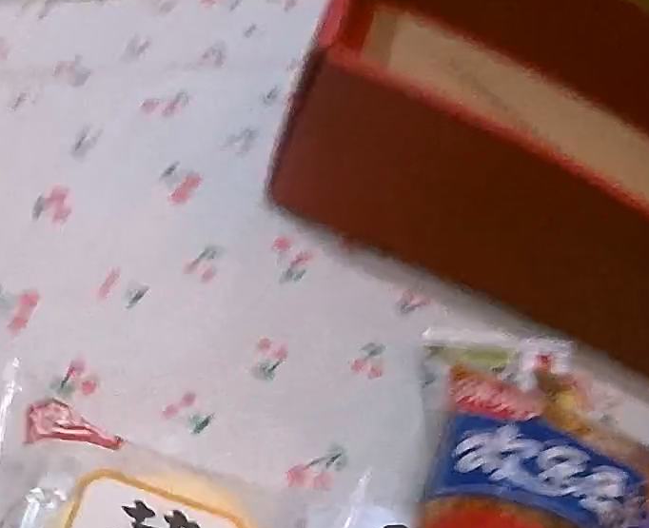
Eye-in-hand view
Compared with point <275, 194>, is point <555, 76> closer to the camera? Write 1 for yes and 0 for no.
0
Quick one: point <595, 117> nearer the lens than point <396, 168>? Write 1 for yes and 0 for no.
0
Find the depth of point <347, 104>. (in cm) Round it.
21
